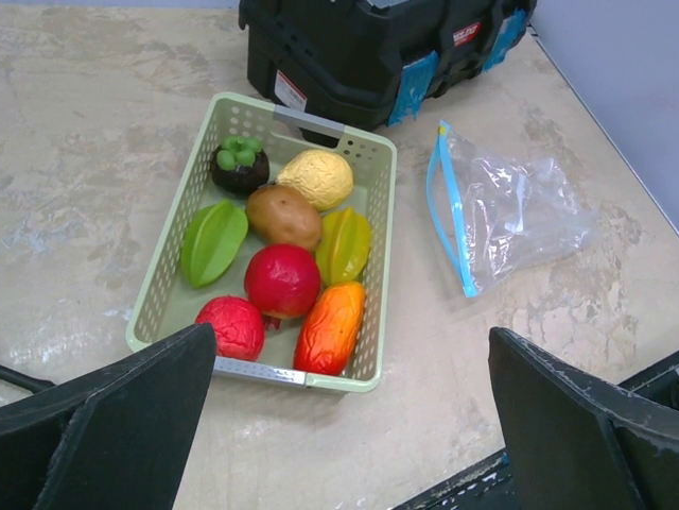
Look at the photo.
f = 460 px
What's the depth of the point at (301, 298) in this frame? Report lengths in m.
0.440 m
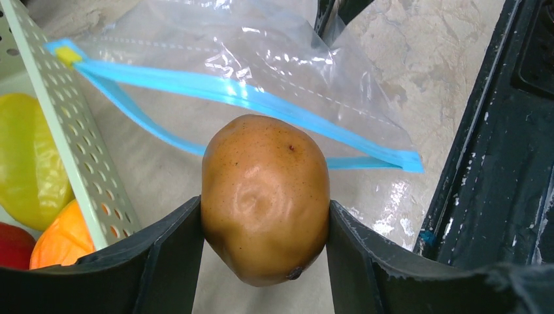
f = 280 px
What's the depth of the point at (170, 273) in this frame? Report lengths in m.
0.094 m
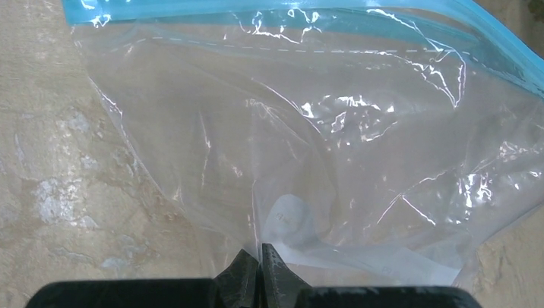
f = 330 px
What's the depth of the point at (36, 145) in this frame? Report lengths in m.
0.165 m
